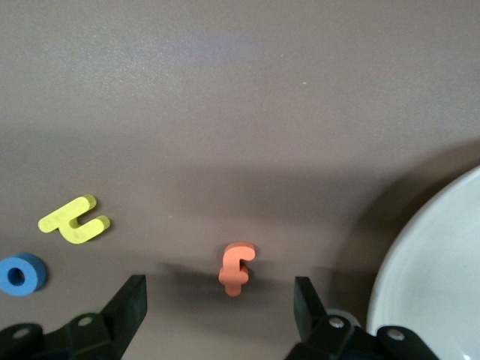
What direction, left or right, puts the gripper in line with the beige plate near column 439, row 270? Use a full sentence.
Relative to the end effector, the beige plate near column 439, row 270 falls on the right.
